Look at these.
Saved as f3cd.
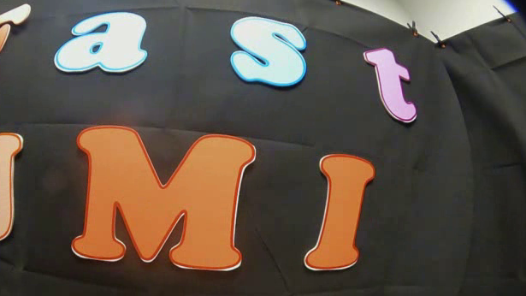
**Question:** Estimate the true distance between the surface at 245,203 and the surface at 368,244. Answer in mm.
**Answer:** 360 millimetres

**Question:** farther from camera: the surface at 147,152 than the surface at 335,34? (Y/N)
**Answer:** N

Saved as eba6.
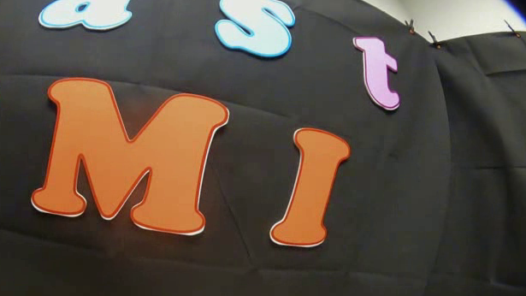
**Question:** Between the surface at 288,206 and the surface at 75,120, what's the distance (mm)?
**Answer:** 494 millimetres

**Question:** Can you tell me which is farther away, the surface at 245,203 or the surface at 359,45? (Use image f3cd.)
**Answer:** the surface at 359,45

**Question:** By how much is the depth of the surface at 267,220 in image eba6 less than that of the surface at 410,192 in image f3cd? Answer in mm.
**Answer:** 132 millimetres

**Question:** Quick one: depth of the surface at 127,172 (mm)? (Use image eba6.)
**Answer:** 472 millimetres

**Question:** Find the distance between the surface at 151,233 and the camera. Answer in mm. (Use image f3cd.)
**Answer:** 489 millimetres

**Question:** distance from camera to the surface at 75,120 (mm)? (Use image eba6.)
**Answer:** 442 millimetres

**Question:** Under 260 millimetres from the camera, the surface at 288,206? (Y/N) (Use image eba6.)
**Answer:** N

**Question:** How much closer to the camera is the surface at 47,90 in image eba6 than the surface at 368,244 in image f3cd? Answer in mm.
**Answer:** 214 millimetres

